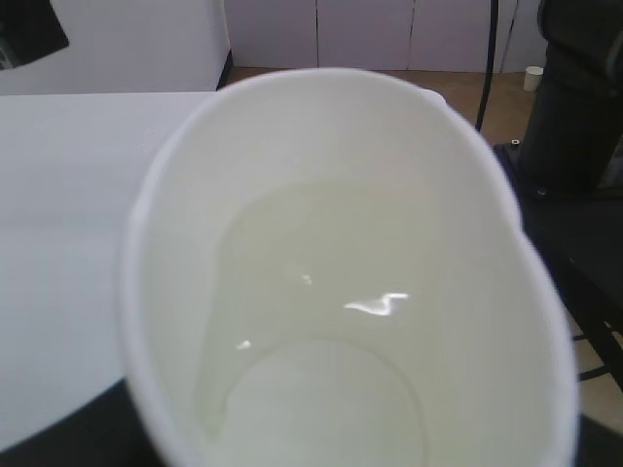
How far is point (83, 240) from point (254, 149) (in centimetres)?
33.0

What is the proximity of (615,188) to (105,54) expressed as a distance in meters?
1.056

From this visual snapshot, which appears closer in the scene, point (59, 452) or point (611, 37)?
point (59, 452)

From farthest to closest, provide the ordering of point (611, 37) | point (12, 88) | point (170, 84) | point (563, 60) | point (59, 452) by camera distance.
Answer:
point (170, 84) > point (12, 88) > point (563, 60) > point (611, 37) > point (59, 452)

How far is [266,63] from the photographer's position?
7.724 ft

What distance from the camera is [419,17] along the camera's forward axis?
85.58 inches

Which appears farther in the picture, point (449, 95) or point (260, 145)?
point (449, 95)

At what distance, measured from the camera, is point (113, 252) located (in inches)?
15.21

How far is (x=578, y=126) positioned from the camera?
0.372 metres

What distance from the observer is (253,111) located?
11.4 centimetres

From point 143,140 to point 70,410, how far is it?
290 mm

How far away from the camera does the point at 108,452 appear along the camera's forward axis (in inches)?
2.50

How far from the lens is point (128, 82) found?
121.7cm

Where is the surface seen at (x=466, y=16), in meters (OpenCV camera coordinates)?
(0.697, -0.905, 2.168)

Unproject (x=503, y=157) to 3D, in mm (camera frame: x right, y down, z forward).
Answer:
(185, -58, 463)

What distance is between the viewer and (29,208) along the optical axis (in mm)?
431

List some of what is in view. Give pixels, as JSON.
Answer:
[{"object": "water", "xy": [321, 322]}]

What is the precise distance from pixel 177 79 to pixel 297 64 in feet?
3.003
